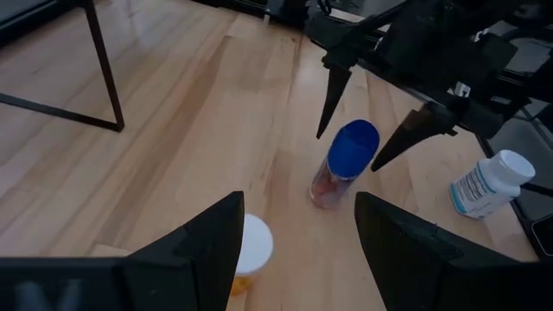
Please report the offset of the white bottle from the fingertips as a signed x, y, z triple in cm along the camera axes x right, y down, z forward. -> (23.2, 1.7, 21.1)
